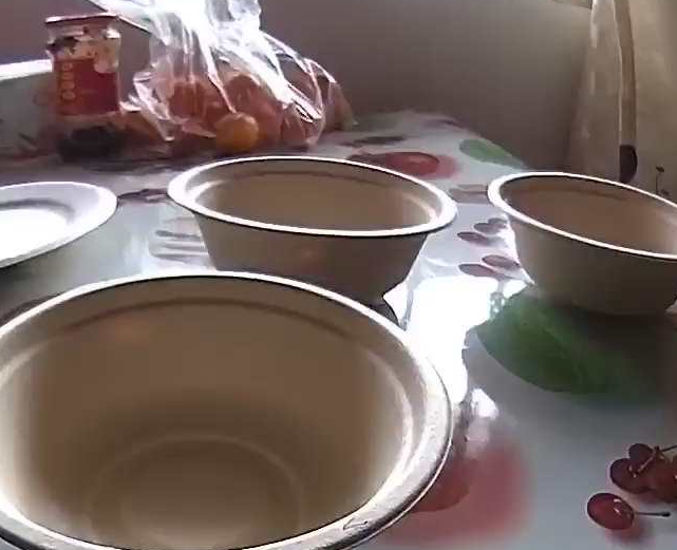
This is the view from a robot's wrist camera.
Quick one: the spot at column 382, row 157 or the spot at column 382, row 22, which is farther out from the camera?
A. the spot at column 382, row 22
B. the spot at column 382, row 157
A.

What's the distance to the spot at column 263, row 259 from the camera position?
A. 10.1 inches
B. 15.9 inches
A.

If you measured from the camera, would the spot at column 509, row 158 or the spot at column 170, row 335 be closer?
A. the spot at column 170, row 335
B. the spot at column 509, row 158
A.

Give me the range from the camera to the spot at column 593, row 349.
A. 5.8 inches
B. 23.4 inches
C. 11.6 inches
C.

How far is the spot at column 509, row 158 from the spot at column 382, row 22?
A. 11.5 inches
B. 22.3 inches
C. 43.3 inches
A.

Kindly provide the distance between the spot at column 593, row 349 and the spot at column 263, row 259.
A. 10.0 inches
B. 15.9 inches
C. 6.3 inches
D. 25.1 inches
C.

